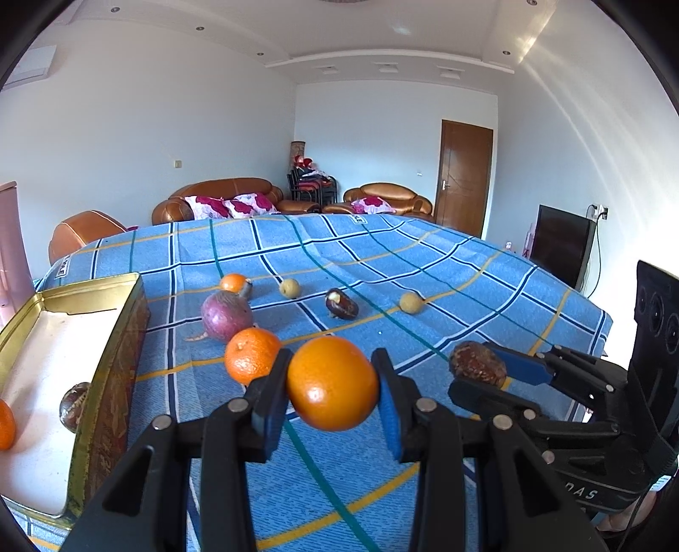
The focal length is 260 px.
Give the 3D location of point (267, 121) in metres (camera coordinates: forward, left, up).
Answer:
(3.364, 1.010, 2.649)

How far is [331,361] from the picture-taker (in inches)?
3.60

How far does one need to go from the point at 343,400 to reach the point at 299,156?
14.906 ft

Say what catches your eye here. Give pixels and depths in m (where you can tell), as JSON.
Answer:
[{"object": "door", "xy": [465, 174], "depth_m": 3.523}, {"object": "gold tin", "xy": [102, 361]}, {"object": "dark screen", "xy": [560, 244]}, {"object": "purple fruit", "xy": [226, 316], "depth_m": 0.211}, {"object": "dark fruit", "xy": [74, 406]}, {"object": "mandarin", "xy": [251, 356], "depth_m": 0.170}]

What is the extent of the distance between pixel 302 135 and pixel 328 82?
3.792ft

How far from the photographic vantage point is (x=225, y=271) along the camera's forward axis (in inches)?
14.73

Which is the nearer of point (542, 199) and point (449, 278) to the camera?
point (449, 278)

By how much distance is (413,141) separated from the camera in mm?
3568

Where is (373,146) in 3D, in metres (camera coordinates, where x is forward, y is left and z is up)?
(3.792, -0.692, 2.378)

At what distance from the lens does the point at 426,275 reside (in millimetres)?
410

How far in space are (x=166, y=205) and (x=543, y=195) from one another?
4.070 metres

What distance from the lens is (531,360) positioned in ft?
0.412

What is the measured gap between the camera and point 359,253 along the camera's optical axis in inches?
18.49

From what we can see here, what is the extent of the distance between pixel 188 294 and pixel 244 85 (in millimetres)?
3876

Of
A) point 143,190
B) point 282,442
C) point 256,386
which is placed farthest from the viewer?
point 143,190

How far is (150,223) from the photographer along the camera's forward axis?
2.150 metres

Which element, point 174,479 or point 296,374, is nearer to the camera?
point 174,479

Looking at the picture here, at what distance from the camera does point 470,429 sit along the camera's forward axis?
0.218ft
